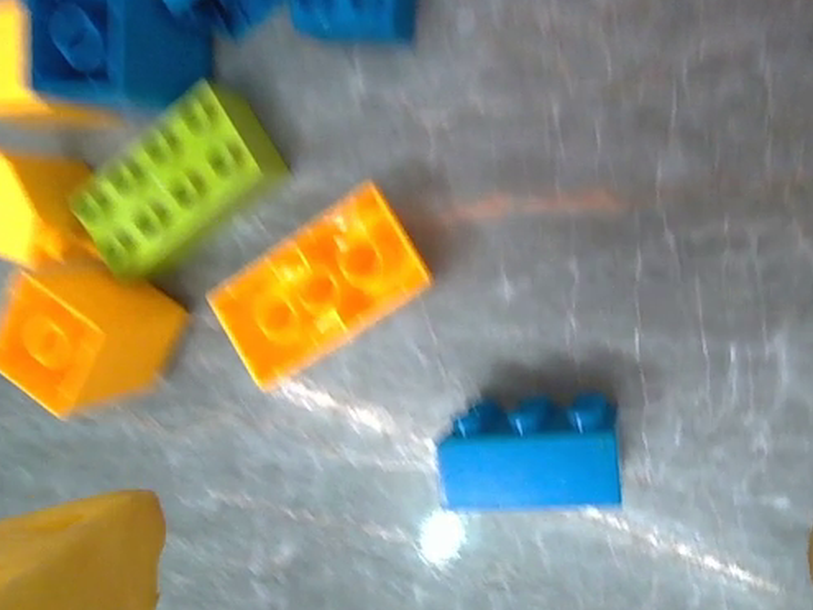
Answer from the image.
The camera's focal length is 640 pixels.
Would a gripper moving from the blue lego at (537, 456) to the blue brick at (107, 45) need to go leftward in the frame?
yes
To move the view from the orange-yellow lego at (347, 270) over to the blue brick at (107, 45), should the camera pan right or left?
left
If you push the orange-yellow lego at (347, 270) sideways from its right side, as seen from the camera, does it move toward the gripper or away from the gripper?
away from the gripper
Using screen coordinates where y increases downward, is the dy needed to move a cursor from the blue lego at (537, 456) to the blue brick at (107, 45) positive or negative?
negative
